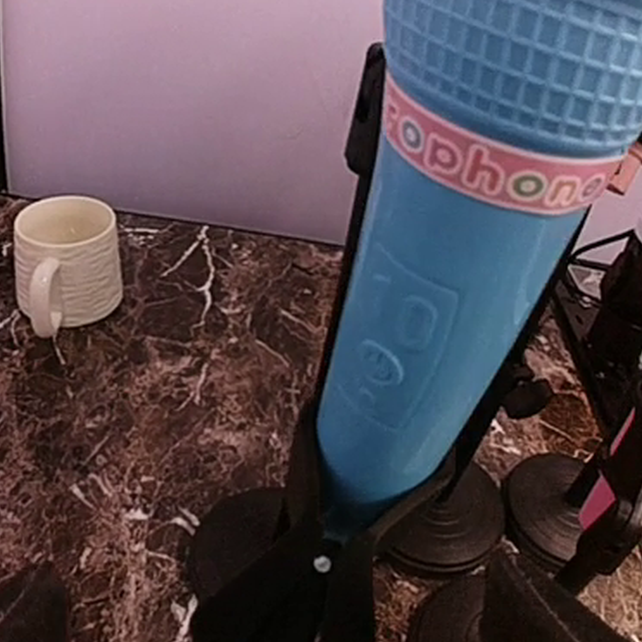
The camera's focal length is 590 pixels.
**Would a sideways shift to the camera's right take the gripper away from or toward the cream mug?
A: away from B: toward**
A: away from

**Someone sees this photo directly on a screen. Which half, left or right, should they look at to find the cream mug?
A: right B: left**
B: left

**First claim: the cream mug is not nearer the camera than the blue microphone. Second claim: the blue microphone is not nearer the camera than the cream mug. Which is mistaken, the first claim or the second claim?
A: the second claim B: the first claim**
A: the second claim

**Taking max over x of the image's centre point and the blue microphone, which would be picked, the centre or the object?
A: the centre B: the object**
B: the object

